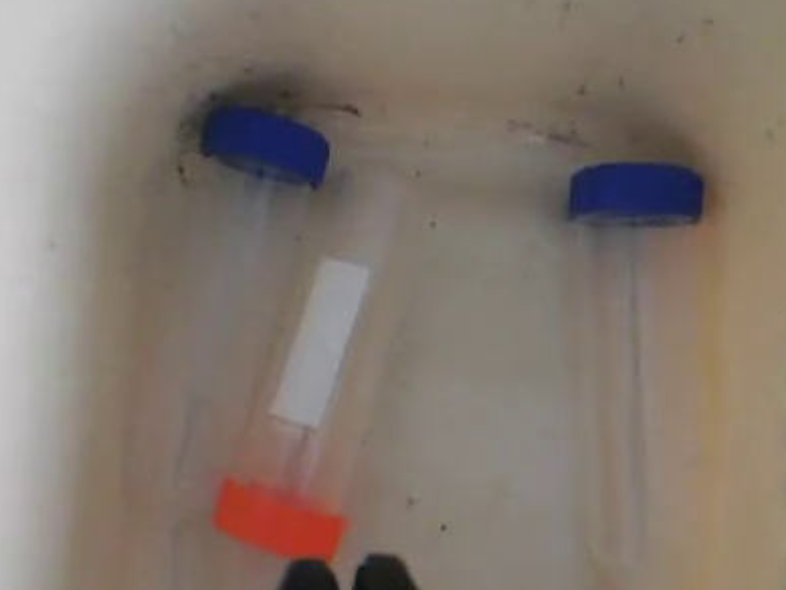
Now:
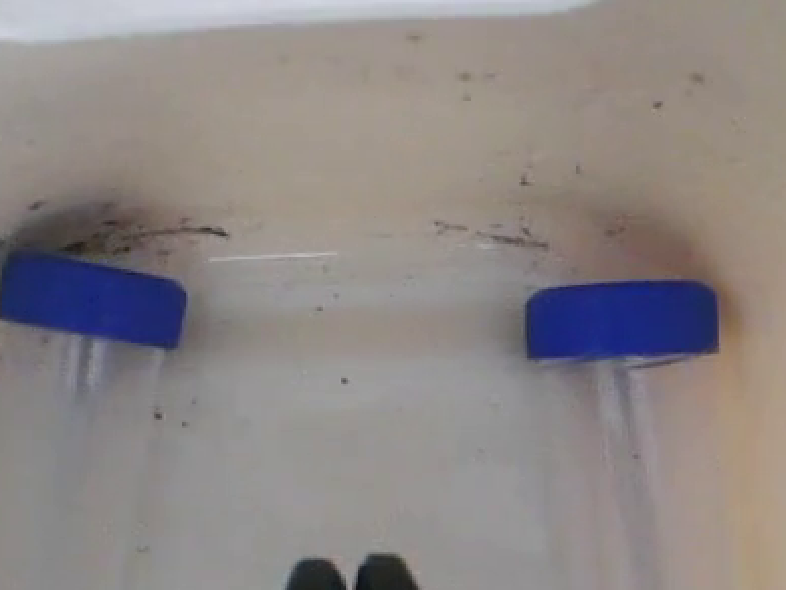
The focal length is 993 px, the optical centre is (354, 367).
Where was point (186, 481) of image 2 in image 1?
[319, 290]
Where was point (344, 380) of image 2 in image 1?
[433, 224]
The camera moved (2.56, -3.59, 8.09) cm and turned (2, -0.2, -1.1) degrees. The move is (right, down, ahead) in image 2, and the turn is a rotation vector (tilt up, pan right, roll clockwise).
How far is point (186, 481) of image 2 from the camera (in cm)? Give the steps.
Match in image 1: (319, 290)
Lens distortion: small
Corrected for the turn = (319, 290) rotated by (-2, 0.2, 1.1) degrees = (324, 324)
Parallax in y = 324 − 481 = -157 px
Pixels from centre = 324 − 367 = -43 px
Depth = (focal length × move down − pixels from centre × move ahead) ÷ parallax = (993 × (-3.59) − (-43) × 8.09) ÷ (-157) = (-3564.87 − (-347.87)) ÷ (-157) = -3217 ÷ (-157) = 20.5 cm
